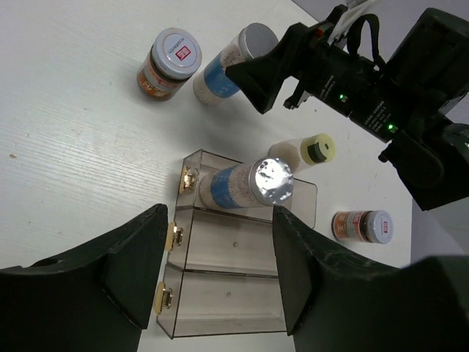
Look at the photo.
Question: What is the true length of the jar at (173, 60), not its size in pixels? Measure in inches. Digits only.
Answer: 4.0

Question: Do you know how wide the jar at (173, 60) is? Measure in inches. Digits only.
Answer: 2.3

